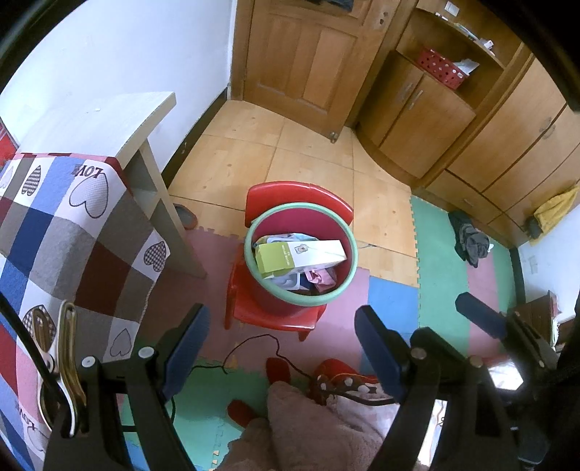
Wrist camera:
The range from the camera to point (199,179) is 1078 mm.
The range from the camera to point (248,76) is 1223 mm.
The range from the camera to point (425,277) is 1072 mm.
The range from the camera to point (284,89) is 1201 mm.
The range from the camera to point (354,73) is 896 mm.
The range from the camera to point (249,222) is 602 mm.
